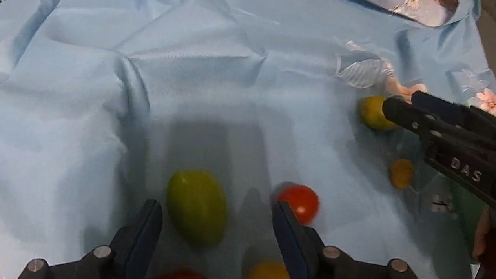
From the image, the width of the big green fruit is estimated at 0.031m.
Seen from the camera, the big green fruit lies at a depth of 0.117m.
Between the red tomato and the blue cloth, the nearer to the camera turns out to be the red tomato.
